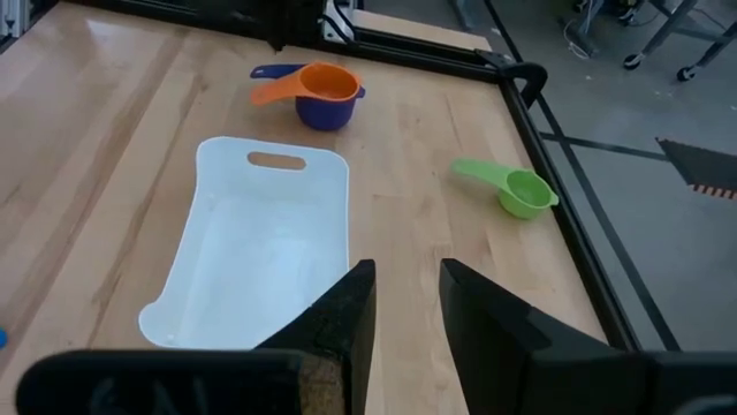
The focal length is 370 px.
<question>In the gripper frame, how far must I translate up or down so I'm aligned with the dark blue cup at (320, 113)?</question>
<answer>up: 0.4 cm</answer>
<question>How far is the dark blue cup at (320, 113) in front of your fingers, counting only the direction they point?</question>
<answer>39.1 cm</answer>
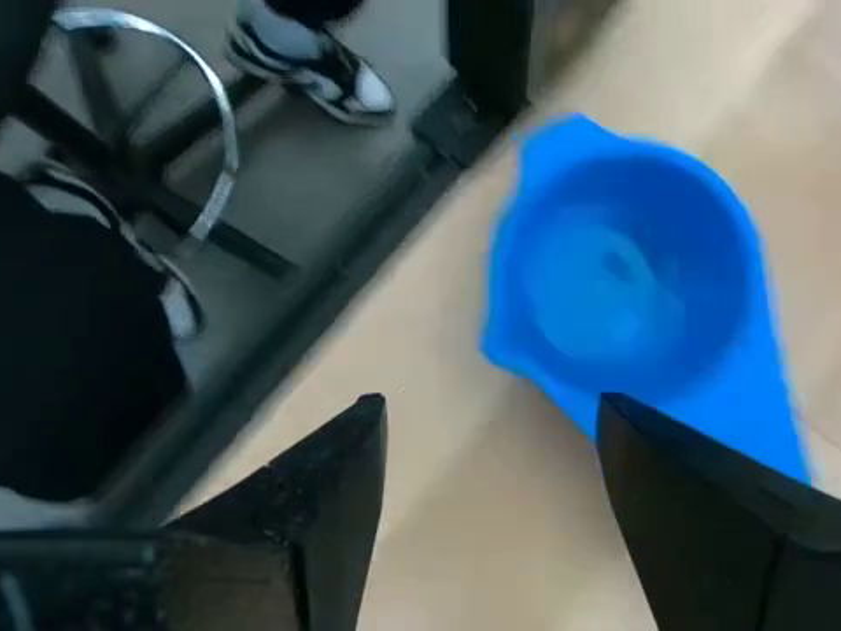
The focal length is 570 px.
<question>In the gripper frame, how far must I translate up or down so I'm aligned with the blue cup at (626, 283)?</question>
<answer>up: 1.3 cm</answer>
<question>How far is the blue cup at (626, 283) in front of your fingers, counting only the direction they point?</question>
<answer>4.5 cm</answer>
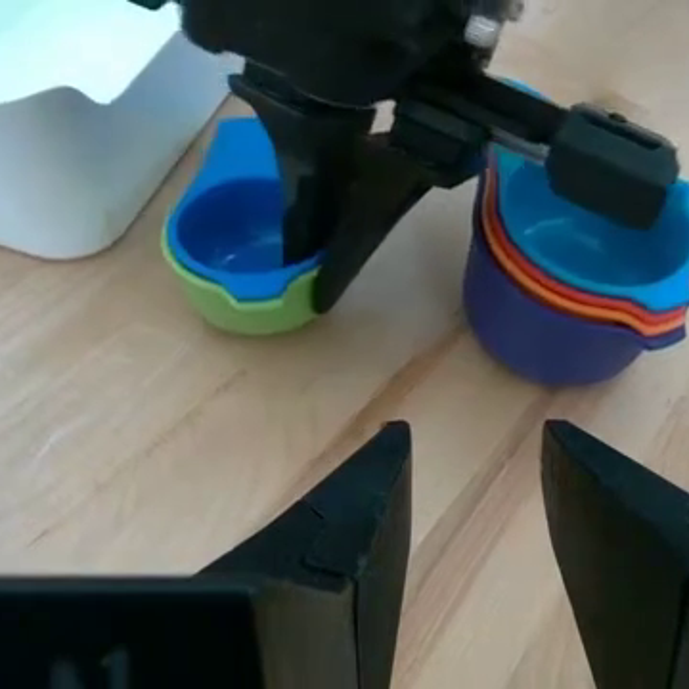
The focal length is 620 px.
<question>In the gripper frame, how far must I translate up or down so I'm aligned with the blue cup at (230, 228)?</question>
<answer>up: 1.6 cm</answer>
<question>How far is the blue cup at (230, 228) in front of your fingers, counting only the direction they point?</question>
<answer>15.5 cm</answer>
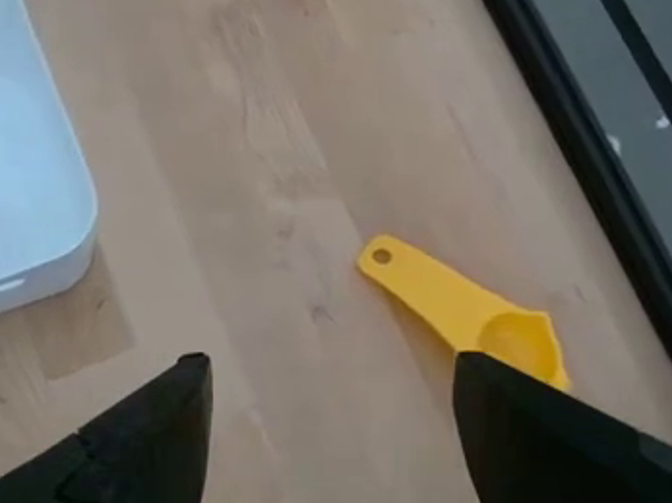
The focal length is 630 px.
<question>How far is the yellow cup in front of your fingers, counting only the direction they point?</question>
<answer>21.7 cm</answer>
